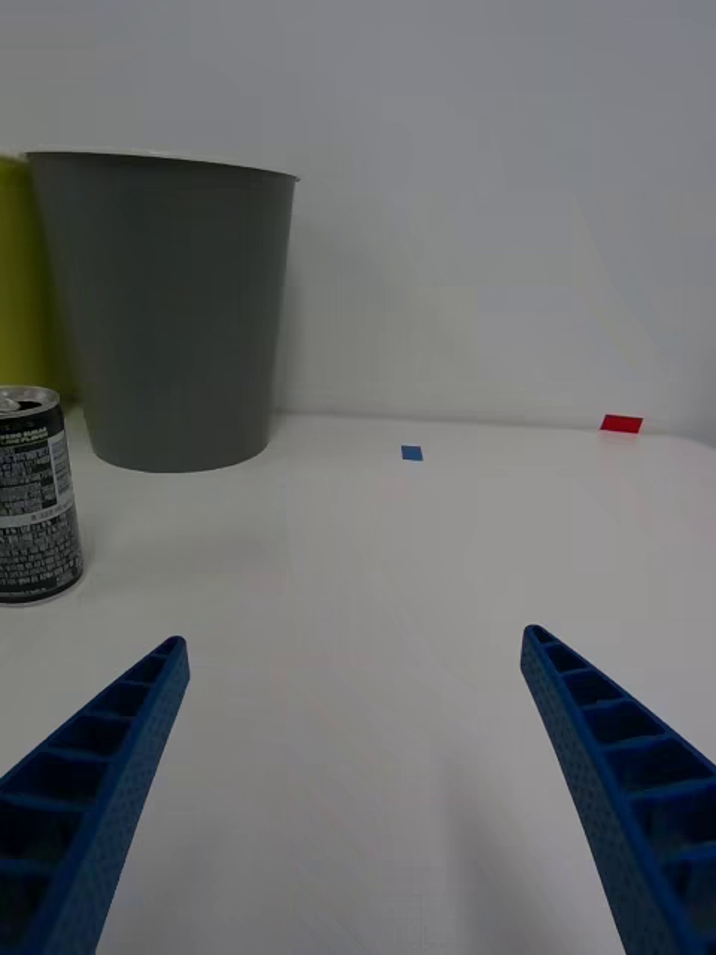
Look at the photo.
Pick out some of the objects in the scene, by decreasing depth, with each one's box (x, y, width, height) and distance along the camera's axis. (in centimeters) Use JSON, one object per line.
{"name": "red tape piece", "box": [601, 415, 42, 19], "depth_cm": 65.5}
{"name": "blue tape square", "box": [401, 445, 23, 16], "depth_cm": 55.6}
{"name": "gray plastic bin", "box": [28, 152, 267, 320], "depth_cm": 40.8}
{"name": "black beverage can", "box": [0, 386, 84, 218], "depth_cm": 29.6}

